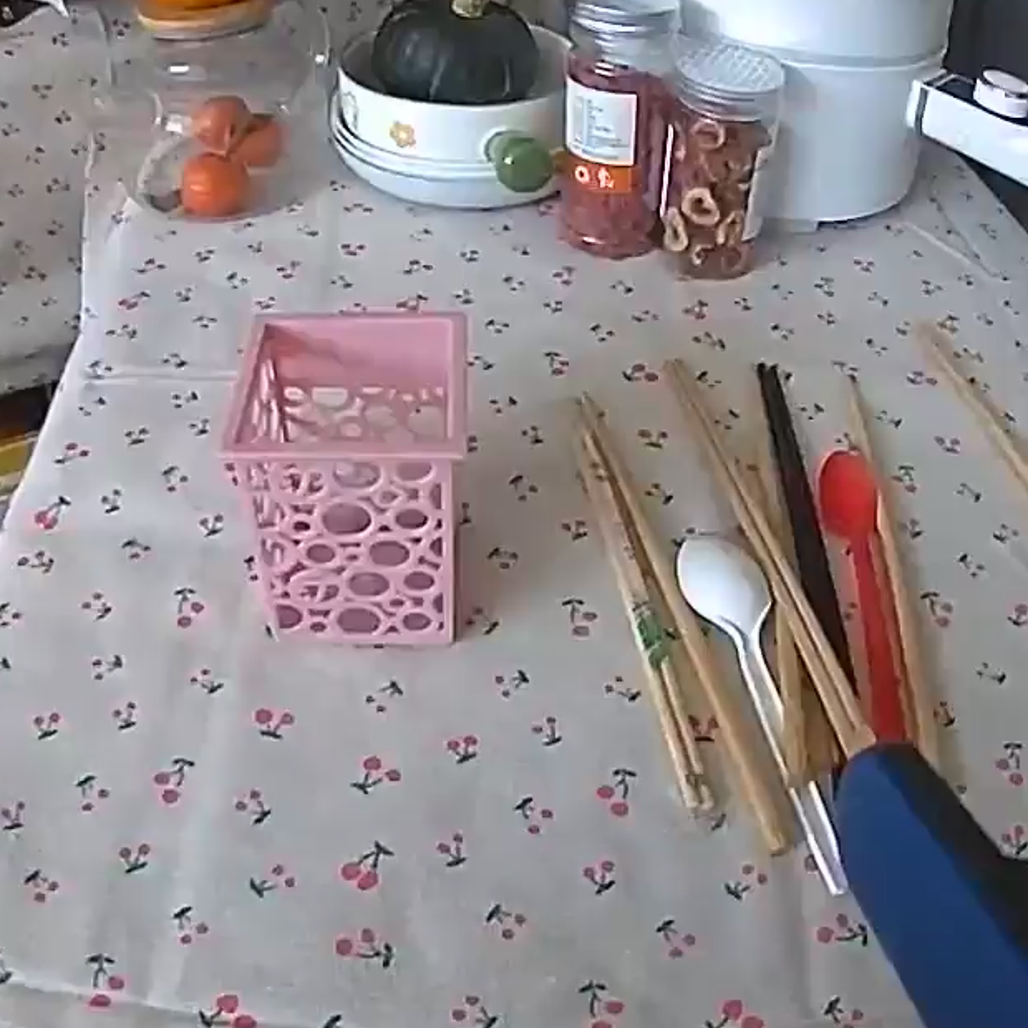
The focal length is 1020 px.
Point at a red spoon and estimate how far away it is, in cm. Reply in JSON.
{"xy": [858, 518], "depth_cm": 40.1}
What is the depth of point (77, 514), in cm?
42.6
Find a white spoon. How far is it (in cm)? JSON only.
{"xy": [728, 584], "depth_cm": 36.7}
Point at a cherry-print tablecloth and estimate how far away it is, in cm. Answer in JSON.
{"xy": [385, 998], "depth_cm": 27.2}
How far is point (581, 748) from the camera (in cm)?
33.6
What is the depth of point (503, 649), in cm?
37.0
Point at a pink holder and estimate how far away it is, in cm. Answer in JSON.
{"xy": [352, 484], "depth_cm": 31.9}
